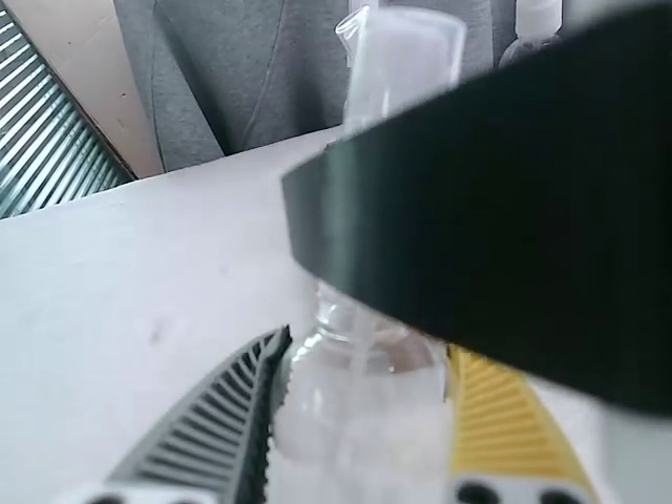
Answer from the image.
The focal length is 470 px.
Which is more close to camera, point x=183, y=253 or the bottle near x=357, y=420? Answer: bottle near x=357, y=420
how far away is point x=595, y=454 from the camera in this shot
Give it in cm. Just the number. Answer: 19.0
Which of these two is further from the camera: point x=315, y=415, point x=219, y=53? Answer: point x=219, y=53
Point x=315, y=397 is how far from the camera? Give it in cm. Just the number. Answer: 9.7
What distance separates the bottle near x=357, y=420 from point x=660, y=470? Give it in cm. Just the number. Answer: 15.3
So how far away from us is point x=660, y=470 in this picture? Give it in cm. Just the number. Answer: 18.0
